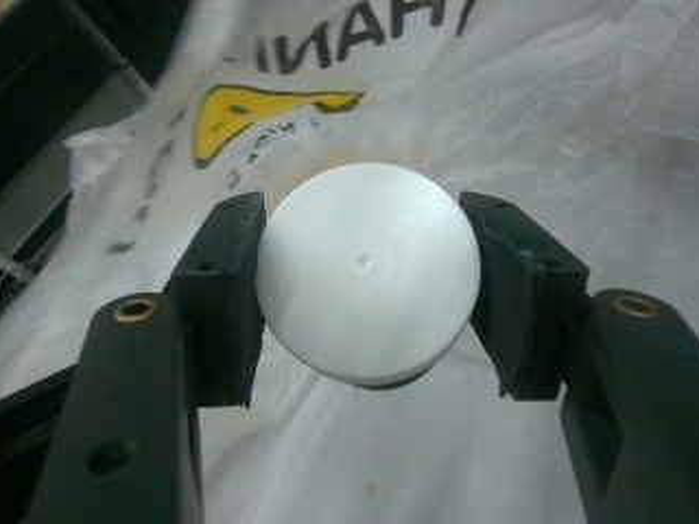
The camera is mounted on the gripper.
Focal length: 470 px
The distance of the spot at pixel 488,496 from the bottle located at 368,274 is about 12.5 cm.
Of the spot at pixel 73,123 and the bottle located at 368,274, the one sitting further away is the spot at pixel 73,123.
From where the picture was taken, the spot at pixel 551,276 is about 7.7 cm away.
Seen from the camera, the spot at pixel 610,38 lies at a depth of 28.2 cm.
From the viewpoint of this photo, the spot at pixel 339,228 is 9.7 cm away.
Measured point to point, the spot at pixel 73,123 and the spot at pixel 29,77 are 17.6 cm apart.
